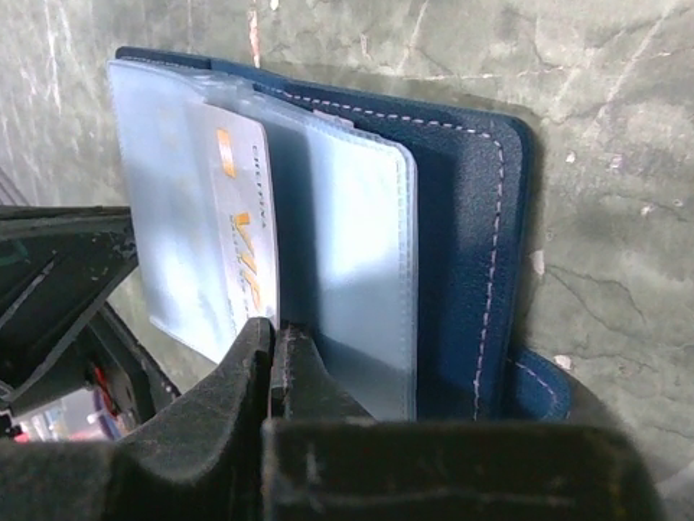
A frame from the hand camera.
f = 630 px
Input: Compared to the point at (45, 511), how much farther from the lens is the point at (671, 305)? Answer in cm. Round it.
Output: The point at (671, 305) is more remote from the camera than the point at (45, 511) by 6cm.
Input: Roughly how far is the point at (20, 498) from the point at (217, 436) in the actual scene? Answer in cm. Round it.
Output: Between the point at (20, 498) and the point at (217, 436), the distance is 5cm.
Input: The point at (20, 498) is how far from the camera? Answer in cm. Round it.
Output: The distance between the lens and the point at (20, 498) is 3cm.
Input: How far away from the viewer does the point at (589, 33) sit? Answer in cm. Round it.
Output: Along the camera's viewing axis, the point at (589, 33) is 9cm out.
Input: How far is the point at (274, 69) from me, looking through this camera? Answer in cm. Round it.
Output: The image puts the point at (274, 69) at a depth of 15cm.
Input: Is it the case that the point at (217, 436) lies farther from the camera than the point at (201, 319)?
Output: no
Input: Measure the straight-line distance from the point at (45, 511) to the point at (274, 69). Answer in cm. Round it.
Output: The distance of the point at (45, 511) from the point at (274, 69) is about 13cm.
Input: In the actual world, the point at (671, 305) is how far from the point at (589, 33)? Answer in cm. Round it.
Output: Between the point at (671, 305) and the point at (589, 33), the distance is 4cm.
